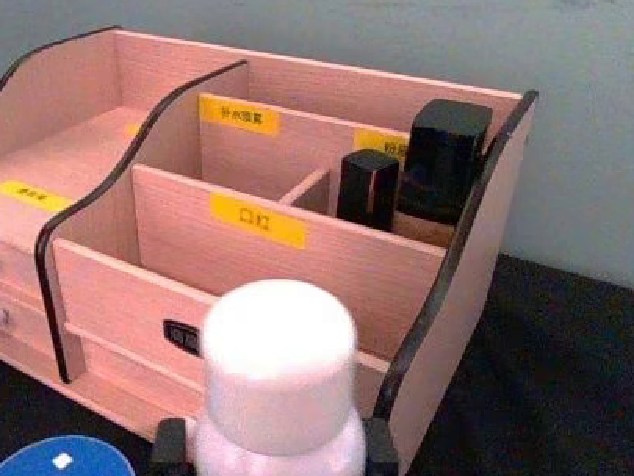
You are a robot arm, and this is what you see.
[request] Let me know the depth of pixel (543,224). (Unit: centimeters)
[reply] 44.5 centimeters
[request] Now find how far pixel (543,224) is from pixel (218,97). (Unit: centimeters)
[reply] 24.6 centimeters
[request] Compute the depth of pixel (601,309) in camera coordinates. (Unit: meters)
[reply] 0.396 meters
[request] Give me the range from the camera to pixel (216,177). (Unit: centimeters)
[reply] 35.7 centimeters
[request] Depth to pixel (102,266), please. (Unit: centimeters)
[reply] 25.3 centimeters
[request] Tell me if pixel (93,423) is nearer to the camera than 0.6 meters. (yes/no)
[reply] yes
